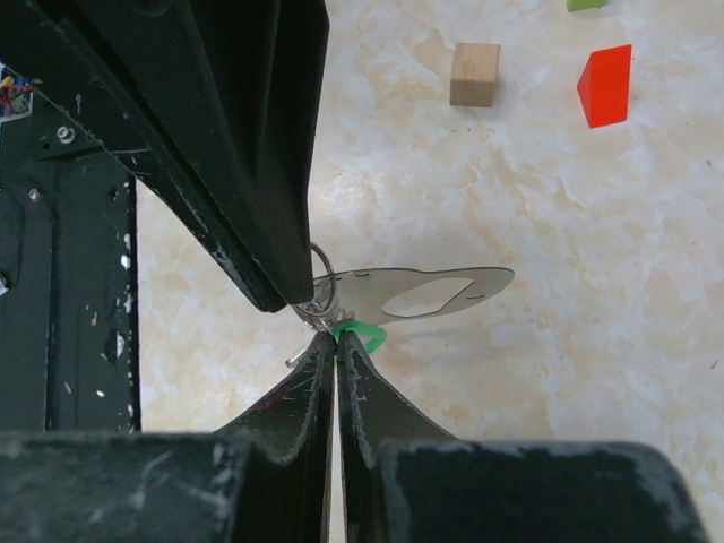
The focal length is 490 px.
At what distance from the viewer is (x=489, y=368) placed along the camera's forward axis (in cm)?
30.4

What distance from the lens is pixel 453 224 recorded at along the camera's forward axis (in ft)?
1.088

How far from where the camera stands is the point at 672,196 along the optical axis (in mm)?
316

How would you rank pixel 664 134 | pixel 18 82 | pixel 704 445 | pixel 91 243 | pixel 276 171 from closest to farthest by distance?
1. pixel 276 171
2. pixel 704 445
3. pixel 664 134
4. pixel 91 243
5. pixel 18 82

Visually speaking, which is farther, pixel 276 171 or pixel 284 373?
pixel 284 373

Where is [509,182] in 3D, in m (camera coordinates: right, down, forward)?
(0.100, -0.060, 0.334)

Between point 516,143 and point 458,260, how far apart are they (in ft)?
0.307

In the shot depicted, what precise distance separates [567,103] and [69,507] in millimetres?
377

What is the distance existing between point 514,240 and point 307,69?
23.0 centimetres

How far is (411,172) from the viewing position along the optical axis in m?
0.346

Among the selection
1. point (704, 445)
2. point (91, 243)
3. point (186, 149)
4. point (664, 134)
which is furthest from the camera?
point (91, 243)

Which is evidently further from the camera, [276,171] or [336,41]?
[336,41]

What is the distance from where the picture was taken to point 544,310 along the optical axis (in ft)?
1.013

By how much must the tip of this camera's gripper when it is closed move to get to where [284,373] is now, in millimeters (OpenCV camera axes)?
(-44, 46, 172)

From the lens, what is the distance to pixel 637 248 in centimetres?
31.1

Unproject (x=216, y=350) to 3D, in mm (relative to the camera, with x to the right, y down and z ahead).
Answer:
(-99, 54, 332)

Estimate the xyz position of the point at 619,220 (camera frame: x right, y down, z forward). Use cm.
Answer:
(16.6, -3.3, 31.7)

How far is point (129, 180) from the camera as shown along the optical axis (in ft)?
1.235

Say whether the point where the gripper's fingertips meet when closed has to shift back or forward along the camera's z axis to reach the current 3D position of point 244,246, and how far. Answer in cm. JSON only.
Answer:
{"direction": "back", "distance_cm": 3.6}

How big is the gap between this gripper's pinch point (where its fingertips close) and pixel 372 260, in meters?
0.187

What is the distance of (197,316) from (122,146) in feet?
0.856

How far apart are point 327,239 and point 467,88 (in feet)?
0.460

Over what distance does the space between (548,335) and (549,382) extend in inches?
1.14

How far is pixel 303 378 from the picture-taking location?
0.334 feet

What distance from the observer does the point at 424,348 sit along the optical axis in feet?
1.026

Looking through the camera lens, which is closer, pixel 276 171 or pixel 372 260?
pixel 276 171

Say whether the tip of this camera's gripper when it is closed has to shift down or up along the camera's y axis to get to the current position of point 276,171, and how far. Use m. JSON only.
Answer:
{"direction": "up", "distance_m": 0.046}
